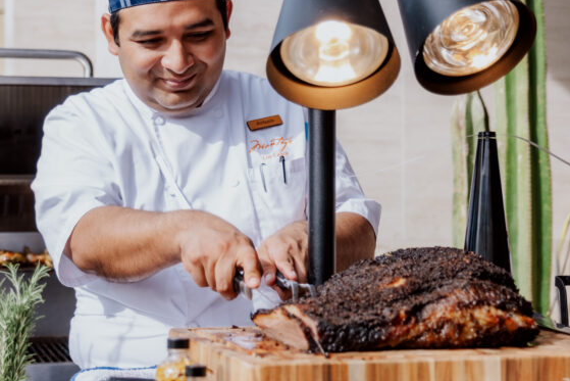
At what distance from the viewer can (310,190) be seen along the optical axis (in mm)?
1127

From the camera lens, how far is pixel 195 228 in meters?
1.32

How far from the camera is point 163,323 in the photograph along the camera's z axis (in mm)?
1725

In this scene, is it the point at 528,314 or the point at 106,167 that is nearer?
the point at 528,314

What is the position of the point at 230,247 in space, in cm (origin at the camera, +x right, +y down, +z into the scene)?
(-8, 8, 121)

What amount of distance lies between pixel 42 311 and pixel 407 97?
1.71 metres

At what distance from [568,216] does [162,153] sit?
230cm

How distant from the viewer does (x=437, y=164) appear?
348cm

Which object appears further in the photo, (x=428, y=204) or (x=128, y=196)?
(x=428, y=204)

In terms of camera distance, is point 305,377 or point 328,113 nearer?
point 305,377

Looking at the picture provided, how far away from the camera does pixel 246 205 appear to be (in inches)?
73.3

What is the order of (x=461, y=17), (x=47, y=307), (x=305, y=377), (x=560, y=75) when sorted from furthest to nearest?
(x=560, y=75)
(x=47, y=307)
(x=461, y=17)
(x=305, y=377)

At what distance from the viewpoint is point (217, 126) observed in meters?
1.92

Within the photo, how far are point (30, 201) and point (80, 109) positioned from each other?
4.68 feet

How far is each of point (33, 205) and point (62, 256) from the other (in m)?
1.67

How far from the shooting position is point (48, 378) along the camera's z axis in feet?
8.53

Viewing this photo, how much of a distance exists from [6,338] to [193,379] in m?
0.53

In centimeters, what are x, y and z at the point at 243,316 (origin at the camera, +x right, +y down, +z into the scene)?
(-9, 28, 181)

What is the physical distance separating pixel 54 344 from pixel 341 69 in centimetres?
225

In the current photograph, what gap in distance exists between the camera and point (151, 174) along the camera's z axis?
72.2 inches

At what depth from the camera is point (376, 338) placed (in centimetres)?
95

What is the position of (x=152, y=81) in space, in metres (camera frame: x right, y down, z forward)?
(-0.28, -0.23, 1.72)

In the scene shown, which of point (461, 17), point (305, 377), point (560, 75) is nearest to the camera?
point (305, 377)
